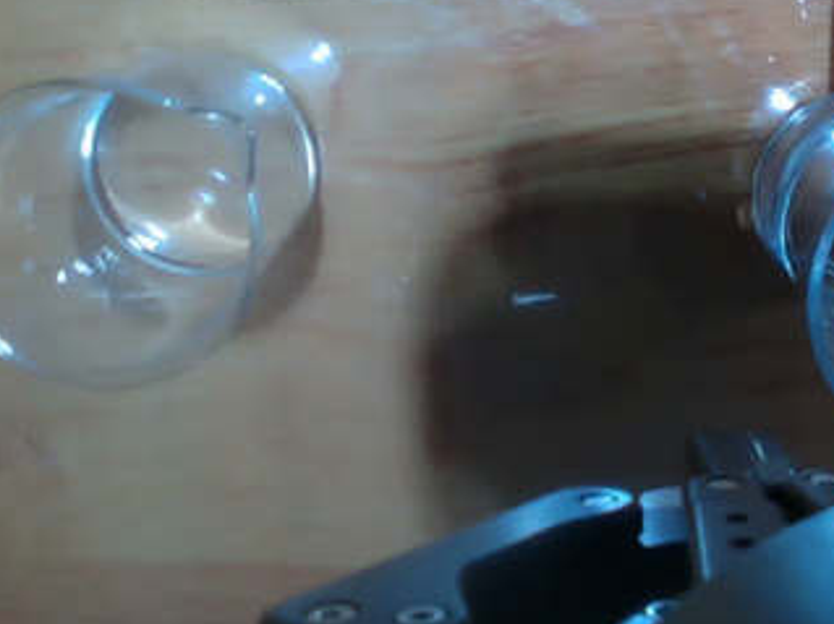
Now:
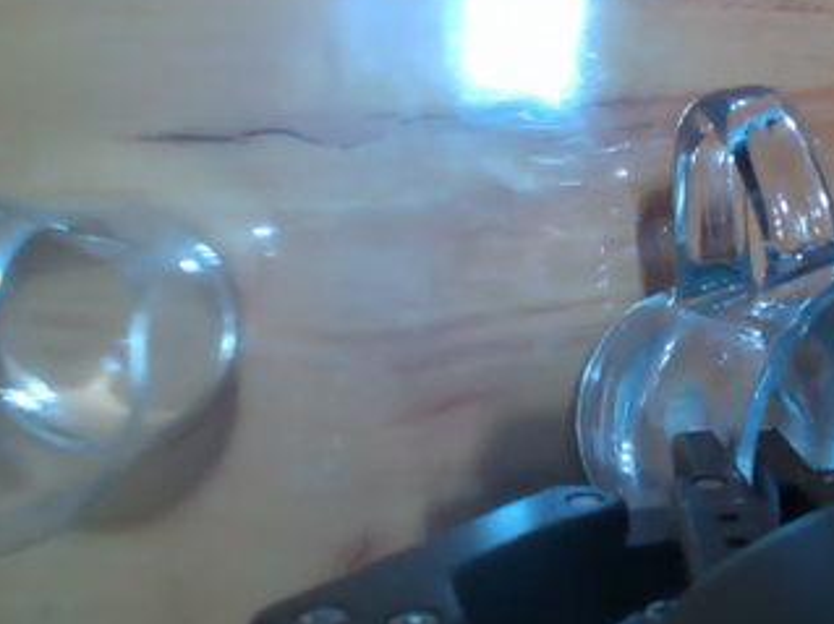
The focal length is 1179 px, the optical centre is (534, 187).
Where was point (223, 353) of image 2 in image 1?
[308, 186]
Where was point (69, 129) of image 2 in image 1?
out of view
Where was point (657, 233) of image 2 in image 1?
[700, 59]
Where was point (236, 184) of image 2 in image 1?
[306, 29]
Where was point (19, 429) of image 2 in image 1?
[140, 264]
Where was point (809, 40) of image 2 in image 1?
out of view
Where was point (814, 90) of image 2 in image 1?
out of view
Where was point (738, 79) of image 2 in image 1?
out of view
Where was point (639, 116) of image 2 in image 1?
out of view
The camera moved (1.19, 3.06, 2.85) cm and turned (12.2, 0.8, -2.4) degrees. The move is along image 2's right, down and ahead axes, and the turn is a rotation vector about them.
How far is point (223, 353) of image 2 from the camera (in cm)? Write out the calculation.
Match in image 1: (308, 186)
Lens distortion: small
Without the rotation = (308, 186) rotated by (-12.2, -0.8, 2.4) degrees = (281, 431)
Disparity in y = 431 - 353 = 78 px
Pixels from centre = 431 - 187 = 244 px
Depth = (focal length × move down - pixels from centre × move ahead) / disparity = (1179 × 3.06 - 244 × 2.85) / 78 = (3607.74 - 695.4) / 78 = 2912.34 / 78 = 37.3 cm
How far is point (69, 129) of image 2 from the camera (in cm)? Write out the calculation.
Match in image 1: out of view, so can't triangulate
Depth by eye ≈ 38.0 cm
